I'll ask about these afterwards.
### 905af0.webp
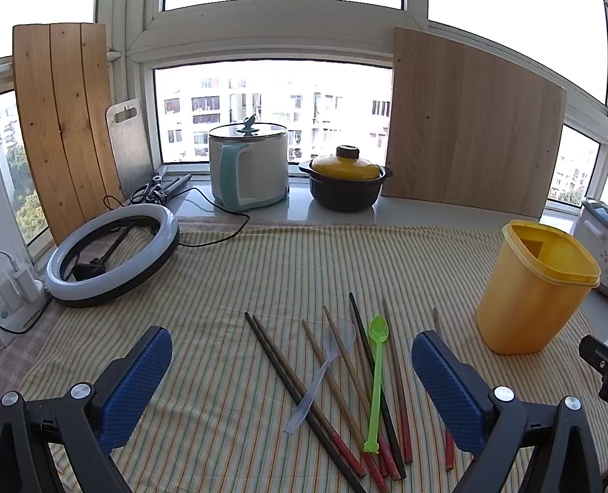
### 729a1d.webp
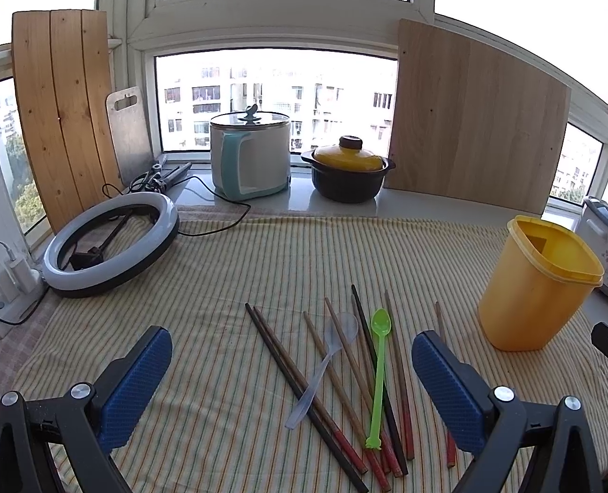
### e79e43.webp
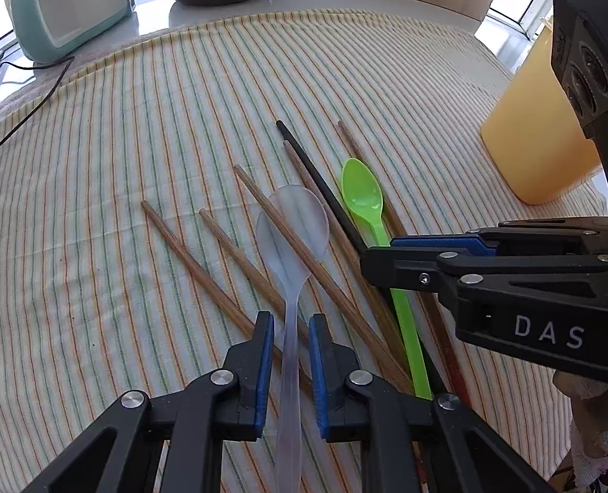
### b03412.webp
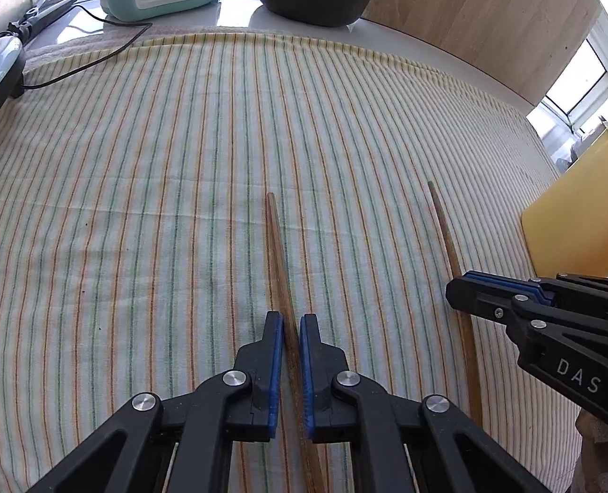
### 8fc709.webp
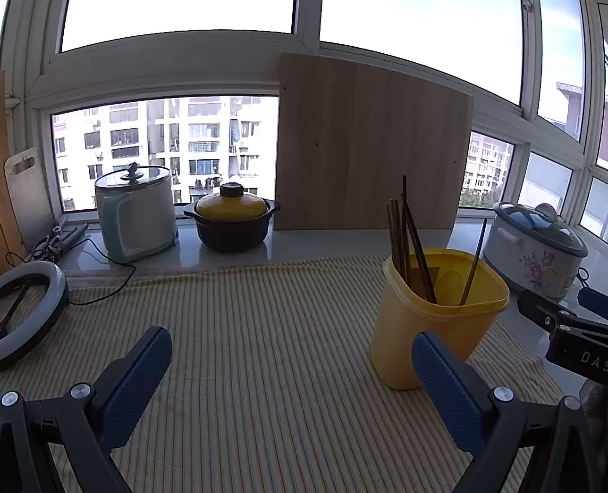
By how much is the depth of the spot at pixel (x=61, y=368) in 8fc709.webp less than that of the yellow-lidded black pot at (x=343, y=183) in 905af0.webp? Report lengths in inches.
11.7in
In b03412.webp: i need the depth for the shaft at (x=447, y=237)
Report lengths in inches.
About 7.1in
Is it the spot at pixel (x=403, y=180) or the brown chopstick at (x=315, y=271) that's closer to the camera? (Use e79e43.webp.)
The brown chopstick at (x=315, y=271)
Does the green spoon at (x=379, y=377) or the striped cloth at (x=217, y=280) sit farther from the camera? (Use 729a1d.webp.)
The striped cloth
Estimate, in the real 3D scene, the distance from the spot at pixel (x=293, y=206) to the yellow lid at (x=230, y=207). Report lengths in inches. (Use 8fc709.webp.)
About 6.9in
